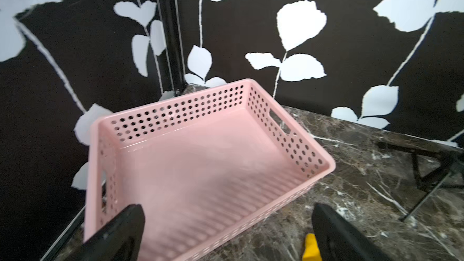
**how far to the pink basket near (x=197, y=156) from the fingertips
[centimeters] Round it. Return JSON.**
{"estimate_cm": 27}

